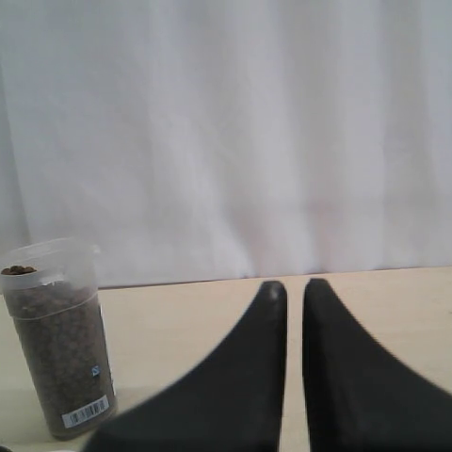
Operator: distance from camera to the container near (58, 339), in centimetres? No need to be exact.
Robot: Close to 40 cm.
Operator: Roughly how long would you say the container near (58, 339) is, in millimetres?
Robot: Roughly 180 mm at its longest.
